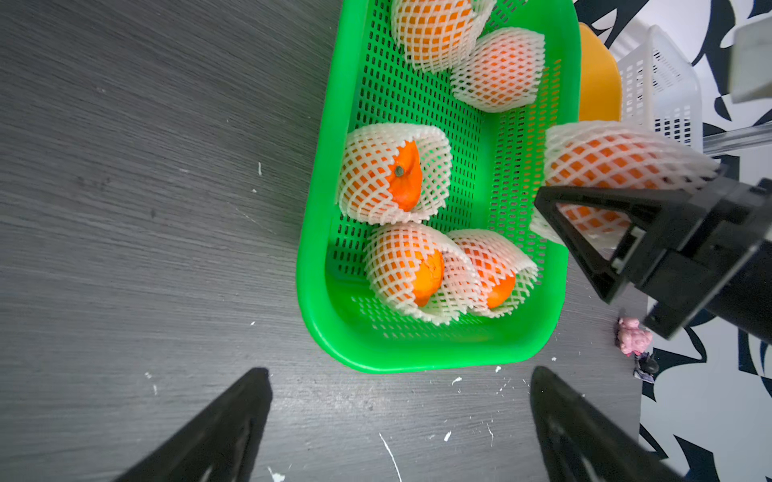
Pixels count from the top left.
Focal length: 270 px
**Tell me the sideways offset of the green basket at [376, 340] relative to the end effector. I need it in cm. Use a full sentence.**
Compared with the fingertips, the green basket sits off to the side by 1.1 cm to the left.

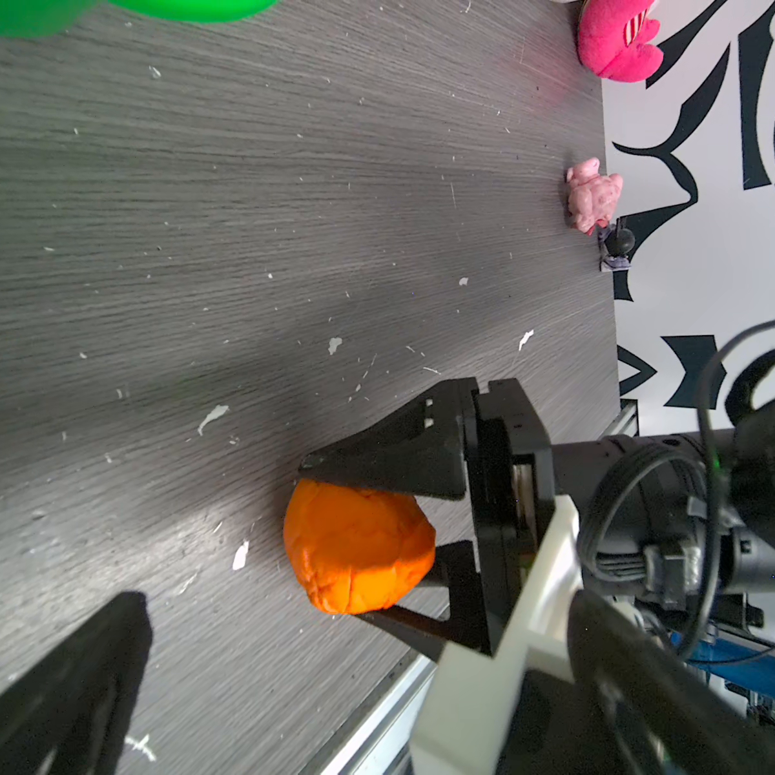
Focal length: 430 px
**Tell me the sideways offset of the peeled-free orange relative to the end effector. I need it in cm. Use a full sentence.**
Compared with the fingertips, the peeled-free orange sits off to the side by 0.5 cm to the right.

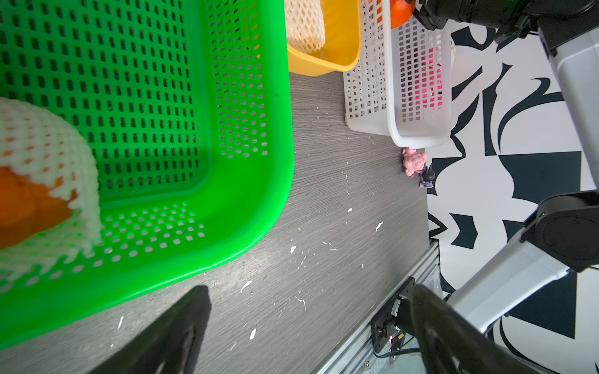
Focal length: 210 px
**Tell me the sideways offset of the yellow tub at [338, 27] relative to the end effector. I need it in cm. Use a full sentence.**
Compared with the fingertips, the yellow tub sits off to the side by 4.7 cm to the right.

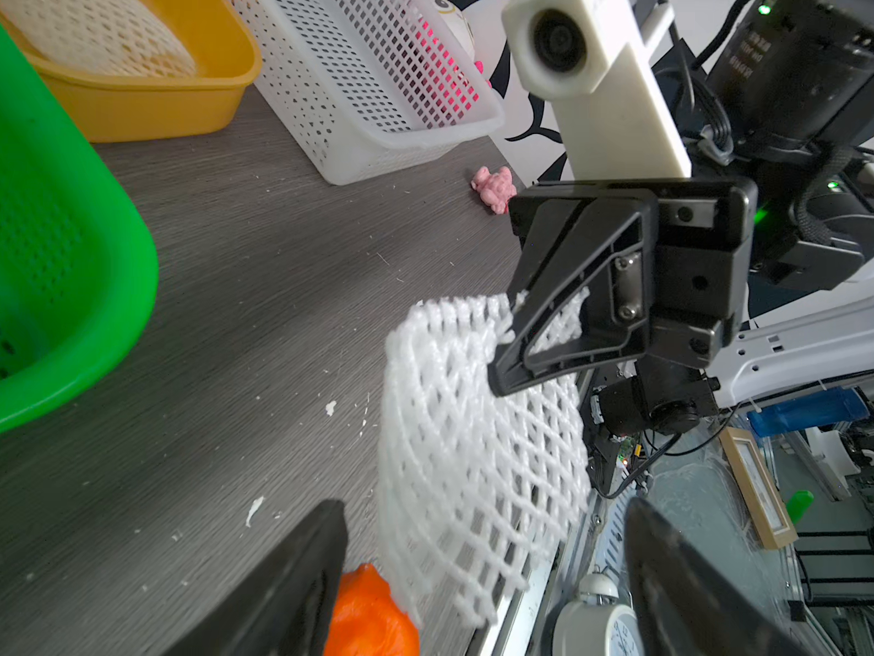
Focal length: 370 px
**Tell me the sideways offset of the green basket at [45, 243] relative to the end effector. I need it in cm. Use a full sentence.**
Compared with the fingertips, the green basket sits off to the side by 20.6 cm to the left.

